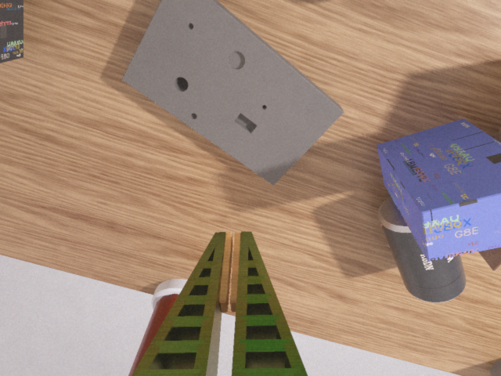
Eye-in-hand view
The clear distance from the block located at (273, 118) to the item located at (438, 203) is 2 in.
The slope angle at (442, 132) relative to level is 90 degrees.
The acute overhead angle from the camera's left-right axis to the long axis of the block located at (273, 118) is 37 degrees.
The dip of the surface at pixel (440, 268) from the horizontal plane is 8 degrees.
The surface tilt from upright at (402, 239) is 53 degrees.
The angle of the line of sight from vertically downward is 32 degrees.
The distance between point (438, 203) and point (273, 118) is 6 in.
